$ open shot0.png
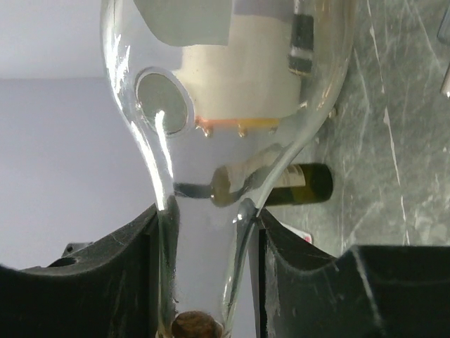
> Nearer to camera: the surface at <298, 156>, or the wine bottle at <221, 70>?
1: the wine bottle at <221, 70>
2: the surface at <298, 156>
1: the wine bottle at <221, 70>
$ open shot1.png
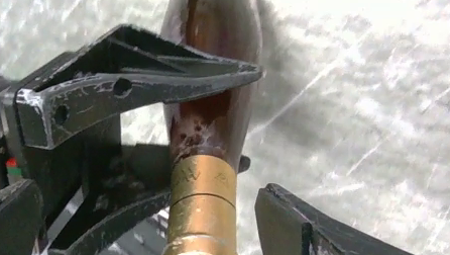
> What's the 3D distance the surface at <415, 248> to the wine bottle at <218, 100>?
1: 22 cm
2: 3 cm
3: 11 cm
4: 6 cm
1: 22 cm
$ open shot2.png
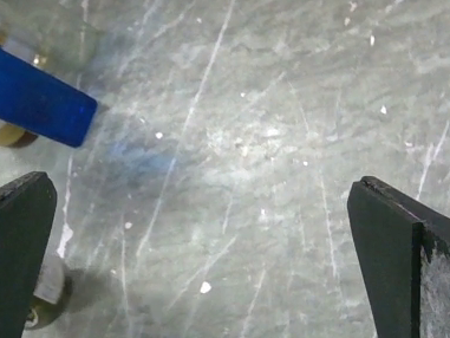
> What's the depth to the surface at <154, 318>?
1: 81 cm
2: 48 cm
2: 48 cm
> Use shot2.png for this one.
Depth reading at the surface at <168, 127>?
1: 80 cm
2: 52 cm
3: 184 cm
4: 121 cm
2: 52 cm
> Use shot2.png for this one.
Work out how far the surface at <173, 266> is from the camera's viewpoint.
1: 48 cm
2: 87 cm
1: 48 cm
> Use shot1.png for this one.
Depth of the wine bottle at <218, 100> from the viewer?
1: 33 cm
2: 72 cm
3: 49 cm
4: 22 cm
4: 22 cm
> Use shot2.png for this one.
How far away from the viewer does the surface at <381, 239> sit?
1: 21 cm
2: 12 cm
2: 12 cm
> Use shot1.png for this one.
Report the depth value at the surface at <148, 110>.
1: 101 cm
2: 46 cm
2: 46 cm
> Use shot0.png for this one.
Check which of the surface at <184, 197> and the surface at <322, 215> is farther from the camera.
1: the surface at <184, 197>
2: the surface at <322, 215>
2: the surface at <322, 215>
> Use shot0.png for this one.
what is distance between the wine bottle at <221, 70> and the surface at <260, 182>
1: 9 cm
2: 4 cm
2: 4 cm
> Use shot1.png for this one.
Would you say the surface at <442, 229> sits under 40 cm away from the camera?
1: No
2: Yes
2: Yes
